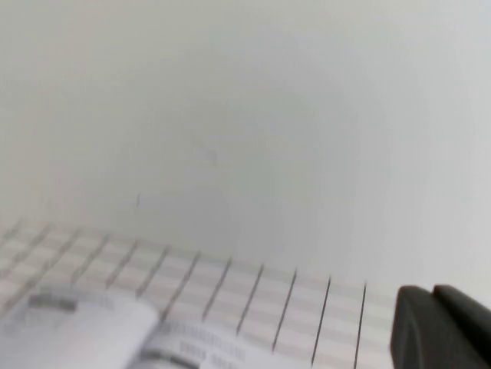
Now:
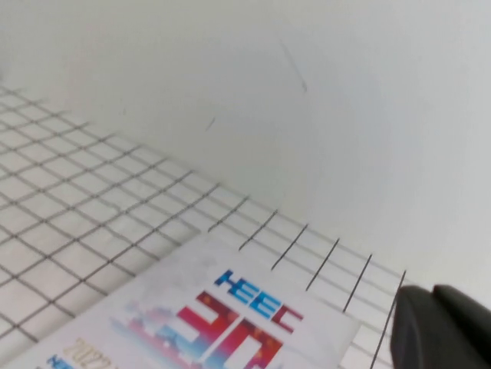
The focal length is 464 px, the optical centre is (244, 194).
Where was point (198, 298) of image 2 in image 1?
out of view
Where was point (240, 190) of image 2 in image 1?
[192, 257]
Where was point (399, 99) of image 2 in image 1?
[308, 154]
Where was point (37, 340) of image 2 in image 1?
out of view
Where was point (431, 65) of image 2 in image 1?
[327, 119]
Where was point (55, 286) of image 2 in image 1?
out of view
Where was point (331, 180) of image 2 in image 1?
[272, 232]
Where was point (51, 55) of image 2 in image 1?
out of view
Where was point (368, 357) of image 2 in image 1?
out of view
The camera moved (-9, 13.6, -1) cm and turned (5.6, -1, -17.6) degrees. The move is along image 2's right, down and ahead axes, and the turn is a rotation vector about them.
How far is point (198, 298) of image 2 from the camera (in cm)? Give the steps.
In image 1: out of view, so can't triangulate
Depth ~ 47.1 cm
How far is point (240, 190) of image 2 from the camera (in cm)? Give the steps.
In image 1: (192, 257)
Lens distortion: small
Corrected for the turn = (192, 257) rotated by (-5.6, 1, 17.6) degrees = (175, 285)
Parallax in y = 285 - 190 = 95 px
Pixels from centre = 285 - 194 = 91 px
Depth = (focal length * move down - pixels from centre * move ahead) / parallax = (464 * 13.6 - 91 * (-1)) / 95 = (6310.4 - (-91)) / 95 = 6401.4 / 95 = 67.4 cm
